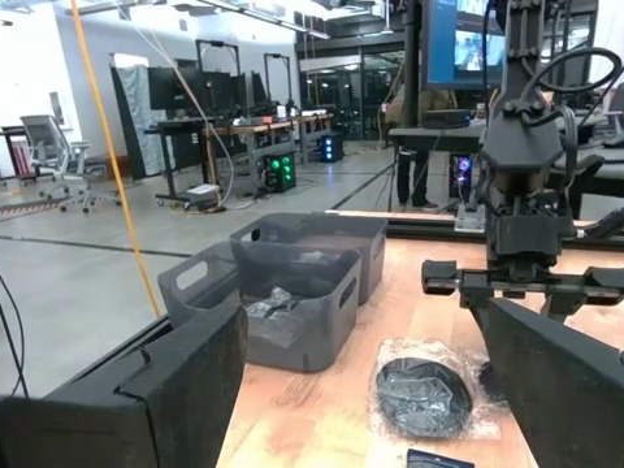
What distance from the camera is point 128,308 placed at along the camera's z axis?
226.9cm

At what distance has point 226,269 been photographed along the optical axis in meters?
0.537

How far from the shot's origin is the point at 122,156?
4910 mm

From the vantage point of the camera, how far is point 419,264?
2.132ft

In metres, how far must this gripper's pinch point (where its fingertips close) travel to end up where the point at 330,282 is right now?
0.400

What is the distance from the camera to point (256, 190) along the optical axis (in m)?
4.417

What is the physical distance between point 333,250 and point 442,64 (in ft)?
3.185

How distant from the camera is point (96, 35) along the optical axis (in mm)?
4758

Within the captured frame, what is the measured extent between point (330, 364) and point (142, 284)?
2.393m

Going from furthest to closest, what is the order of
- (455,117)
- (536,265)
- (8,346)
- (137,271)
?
(137,271) → (8,346) → (455,117) → (536,265)

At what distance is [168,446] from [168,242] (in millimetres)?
3269

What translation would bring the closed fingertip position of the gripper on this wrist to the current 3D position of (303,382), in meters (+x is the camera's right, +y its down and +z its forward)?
(-0.022, 0.120, 0.286)

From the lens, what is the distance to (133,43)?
194.09 inches

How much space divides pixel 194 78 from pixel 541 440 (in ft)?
14.734

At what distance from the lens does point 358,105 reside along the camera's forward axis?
5.334 meters

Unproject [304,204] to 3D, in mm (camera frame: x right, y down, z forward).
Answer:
(-63, -272, 3948)

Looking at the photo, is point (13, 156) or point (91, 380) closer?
point (91, 380)

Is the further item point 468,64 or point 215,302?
point 468,64

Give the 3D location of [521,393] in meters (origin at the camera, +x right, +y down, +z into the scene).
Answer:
(0.045, 0.034, 0.087)

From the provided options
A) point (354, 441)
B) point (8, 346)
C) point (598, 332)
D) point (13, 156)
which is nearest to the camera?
point (354, 441)

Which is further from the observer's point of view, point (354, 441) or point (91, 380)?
point (354, 441)

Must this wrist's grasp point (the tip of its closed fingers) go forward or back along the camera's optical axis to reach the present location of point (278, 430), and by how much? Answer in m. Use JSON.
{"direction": "forward", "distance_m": 0.230}

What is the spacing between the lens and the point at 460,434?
1.045 feet

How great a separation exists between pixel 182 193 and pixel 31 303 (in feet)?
6.563

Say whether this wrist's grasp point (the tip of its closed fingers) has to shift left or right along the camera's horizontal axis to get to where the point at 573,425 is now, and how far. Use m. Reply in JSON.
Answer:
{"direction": "right", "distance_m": 0.032}

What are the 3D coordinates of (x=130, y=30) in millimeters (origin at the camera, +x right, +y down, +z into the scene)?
(-2080, -2338, 4900)

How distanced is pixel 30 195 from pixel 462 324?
17.159 feet
